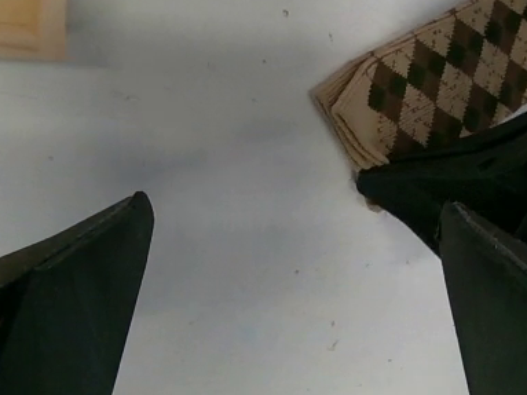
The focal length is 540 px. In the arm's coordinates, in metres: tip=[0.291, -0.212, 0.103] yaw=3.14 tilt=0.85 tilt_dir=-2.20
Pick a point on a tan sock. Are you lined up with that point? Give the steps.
Tan sock: pixel (453, 76)
Going straight down, the gripper lands at: (181, 148)
Offset right in the picture ≈ 0.143 m
Offset up in the picture ≈ 0.024 m
Picture right, in the arm's axes = (cos(yaw), sin(yaw)) = (cos(3.14), sin(3.14)) = (-1.000, 0.002)
Picture up, in the arm's axes = (-sin(yaw), cos(yaw)) = (-0.002, -1.000)
Move = offset right · picture right + offset up · picture up = 0.143 · (-1.000, 0.002) + 0.024 · (-0.002, -1.000) = (-0.143, -0.024) m
Goal = tip + move = (0.291, -0.212) + (-0.143, -0.024) = (0.148, -0.236) m
Length of the move = √((-0.143)² + (-0.024)²) = 0.145 m
Lined up (within 0.02 m)? 0.145 ≥ 0.02, so no
